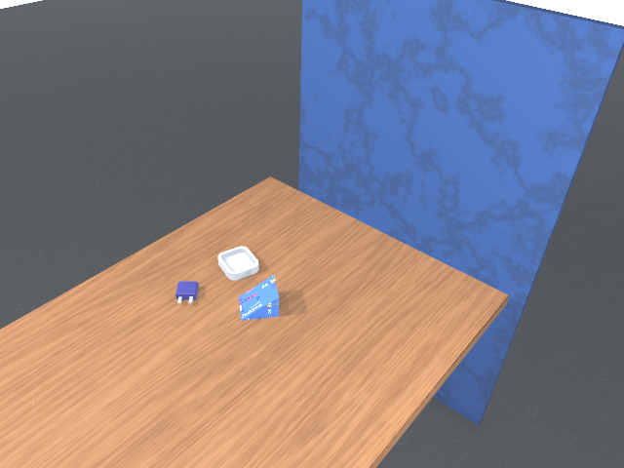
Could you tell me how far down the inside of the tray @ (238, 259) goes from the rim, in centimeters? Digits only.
1.2

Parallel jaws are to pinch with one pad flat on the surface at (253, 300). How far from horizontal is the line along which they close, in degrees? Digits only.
55

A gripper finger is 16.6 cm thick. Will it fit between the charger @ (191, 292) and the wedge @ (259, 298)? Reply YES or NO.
NO

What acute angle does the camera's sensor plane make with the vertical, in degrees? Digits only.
38

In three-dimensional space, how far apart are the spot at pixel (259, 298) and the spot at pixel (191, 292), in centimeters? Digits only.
14.2

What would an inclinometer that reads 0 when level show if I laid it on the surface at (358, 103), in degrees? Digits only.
90

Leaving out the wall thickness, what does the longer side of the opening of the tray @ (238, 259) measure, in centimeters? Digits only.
6.6

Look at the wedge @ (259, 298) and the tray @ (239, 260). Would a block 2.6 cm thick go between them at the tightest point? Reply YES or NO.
YES

